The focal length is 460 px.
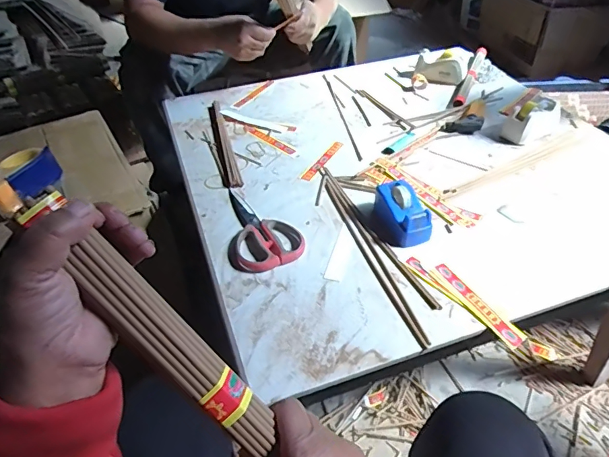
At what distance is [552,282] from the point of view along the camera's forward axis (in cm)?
61.5

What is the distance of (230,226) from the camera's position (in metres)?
0.718

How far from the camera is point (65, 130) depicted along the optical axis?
1.020 m

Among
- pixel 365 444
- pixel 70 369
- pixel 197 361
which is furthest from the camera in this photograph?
pixel 365 444

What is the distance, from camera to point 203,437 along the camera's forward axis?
1.490 feet

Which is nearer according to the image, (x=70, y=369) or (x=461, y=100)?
(x=70, y=369)

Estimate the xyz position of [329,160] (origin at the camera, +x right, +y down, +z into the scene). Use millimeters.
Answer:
(46, -125, 847)

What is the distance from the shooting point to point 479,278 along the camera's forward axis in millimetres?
621

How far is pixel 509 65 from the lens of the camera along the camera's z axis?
6.601ft

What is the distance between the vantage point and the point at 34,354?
245 mm

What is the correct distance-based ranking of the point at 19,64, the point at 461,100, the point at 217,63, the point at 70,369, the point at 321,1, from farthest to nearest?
the point at 19,64
the point at 217,63
the point at 321,1
the point at 461,100
the point at 70,369

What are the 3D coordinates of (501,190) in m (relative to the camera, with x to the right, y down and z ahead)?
(0.322, -0.062, 0.757)

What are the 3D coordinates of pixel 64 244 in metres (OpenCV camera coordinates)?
(-0.130, 0.009, 0.251)

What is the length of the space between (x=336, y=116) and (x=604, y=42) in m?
1.576

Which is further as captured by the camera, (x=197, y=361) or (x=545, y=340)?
(x=545, y=340)

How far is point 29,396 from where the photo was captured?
250 millimetres

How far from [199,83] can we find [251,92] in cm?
28.4

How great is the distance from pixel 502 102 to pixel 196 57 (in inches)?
29.84

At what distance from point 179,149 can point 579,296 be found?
0.701 meters

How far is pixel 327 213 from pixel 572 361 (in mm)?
667

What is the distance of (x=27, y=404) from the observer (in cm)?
25.1

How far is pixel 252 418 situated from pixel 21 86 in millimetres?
1501

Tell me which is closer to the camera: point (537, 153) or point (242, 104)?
point (537, 153)
